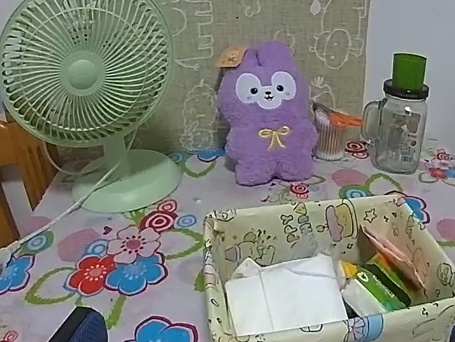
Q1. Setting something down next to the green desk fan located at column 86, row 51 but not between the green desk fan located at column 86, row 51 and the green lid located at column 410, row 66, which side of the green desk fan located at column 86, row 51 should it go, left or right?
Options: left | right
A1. left

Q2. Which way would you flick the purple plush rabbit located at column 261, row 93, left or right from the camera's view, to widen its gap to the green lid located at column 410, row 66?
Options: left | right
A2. left

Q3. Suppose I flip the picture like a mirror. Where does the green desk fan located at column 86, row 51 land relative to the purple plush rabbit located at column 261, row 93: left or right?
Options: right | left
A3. right

